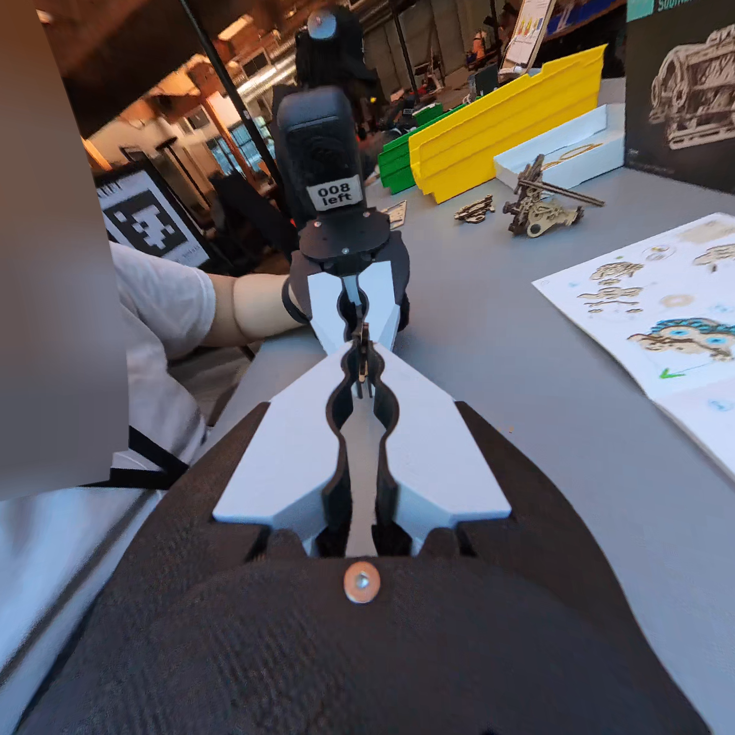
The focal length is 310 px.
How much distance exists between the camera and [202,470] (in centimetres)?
7.3

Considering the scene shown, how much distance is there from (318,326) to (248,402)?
0.182m

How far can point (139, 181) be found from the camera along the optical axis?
32.69 inches

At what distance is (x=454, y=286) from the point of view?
1.105ft

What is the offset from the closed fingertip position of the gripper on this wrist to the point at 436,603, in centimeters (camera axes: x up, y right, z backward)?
(-5.0, 1.2, 10.6)

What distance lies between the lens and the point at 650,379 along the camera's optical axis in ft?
0.552

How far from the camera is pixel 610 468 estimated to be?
0.149 metres

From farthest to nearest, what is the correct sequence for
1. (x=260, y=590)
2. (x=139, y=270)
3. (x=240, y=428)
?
(x=139, y=270) → (x=240, y=428) → (x=260, y=590)

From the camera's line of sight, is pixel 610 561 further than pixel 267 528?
Yes

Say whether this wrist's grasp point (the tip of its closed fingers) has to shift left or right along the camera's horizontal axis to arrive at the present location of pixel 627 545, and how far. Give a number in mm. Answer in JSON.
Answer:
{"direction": "right", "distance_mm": 108}

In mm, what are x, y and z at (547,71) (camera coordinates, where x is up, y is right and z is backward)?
(561, 342, -585)

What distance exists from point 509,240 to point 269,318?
12.34 inches

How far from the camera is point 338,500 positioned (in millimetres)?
73

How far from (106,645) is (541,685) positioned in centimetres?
6.2

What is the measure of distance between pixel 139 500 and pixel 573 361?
0.360 m

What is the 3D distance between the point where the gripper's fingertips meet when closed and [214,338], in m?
0.369

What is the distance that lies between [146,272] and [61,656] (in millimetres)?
340

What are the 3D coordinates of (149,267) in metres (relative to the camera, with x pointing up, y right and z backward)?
(0.118, -0.257, -0.363)

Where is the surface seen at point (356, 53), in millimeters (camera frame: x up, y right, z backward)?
(1020, -34, -1002)

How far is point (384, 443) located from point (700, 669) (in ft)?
0.418

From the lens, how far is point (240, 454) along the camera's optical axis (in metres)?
0.078

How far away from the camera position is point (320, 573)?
51 mm

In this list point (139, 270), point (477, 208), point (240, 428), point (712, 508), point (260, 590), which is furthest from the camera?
point (477, 208)

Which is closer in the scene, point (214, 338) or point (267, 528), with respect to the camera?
point (267, 528)

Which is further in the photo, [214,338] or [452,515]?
[214,338]

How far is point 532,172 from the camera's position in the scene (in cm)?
31.9

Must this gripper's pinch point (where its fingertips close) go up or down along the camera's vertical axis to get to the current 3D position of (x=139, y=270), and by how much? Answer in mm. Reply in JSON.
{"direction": "up", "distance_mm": 98}
